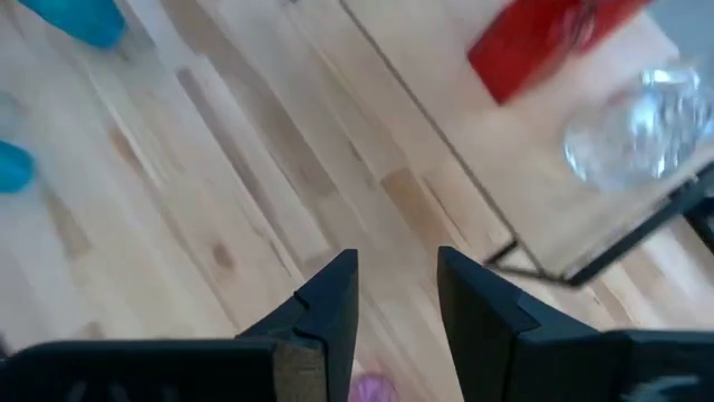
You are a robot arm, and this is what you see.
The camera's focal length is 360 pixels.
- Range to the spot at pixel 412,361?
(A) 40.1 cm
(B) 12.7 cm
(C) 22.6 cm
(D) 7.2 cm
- (A)
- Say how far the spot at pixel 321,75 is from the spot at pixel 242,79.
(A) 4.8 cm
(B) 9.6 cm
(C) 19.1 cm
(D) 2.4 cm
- (B)
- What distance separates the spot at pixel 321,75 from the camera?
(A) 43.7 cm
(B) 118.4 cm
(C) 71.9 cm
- (A)
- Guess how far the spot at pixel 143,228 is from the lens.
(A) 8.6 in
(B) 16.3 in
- (B)
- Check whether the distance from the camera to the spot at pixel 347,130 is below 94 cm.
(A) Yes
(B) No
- (A)
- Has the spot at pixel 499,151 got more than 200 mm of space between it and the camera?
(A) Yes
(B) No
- (A)
